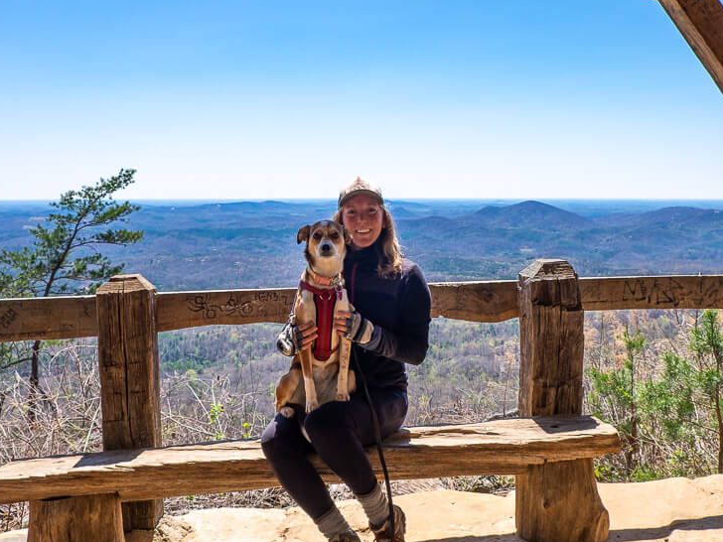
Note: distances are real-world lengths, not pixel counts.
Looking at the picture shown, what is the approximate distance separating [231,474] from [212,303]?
1.00m

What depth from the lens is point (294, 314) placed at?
2644 millimetres

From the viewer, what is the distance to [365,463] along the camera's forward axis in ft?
8.72

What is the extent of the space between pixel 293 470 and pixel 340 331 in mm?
631

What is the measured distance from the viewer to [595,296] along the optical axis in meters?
3.94

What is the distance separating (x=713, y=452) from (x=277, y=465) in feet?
14.9

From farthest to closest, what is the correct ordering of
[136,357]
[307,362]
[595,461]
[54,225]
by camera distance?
[54,225], [595,461], [136,357], [307,362]

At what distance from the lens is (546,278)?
3.33 meters

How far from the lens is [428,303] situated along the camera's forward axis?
2.93 meters

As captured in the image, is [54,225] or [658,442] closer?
[658,442]

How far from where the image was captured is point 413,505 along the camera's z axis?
3880mm

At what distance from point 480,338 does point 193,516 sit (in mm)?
9289

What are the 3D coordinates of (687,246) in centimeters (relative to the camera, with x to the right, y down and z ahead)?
(1326, -98, 2559)

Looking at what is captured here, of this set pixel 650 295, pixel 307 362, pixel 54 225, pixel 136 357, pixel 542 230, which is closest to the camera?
pixel 307 362

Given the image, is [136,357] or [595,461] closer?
[136,357]

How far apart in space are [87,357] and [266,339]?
4.67 metres

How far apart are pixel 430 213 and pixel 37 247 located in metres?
17.2

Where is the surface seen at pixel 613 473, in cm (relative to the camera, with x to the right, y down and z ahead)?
(206, 166, 518)

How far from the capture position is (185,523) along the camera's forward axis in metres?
3.67

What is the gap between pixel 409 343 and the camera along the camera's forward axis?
2.82m

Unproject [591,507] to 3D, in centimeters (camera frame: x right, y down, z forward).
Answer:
(114, 118, 314)

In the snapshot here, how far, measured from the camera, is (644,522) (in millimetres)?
3539

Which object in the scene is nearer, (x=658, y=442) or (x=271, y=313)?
(x=271, y=313)
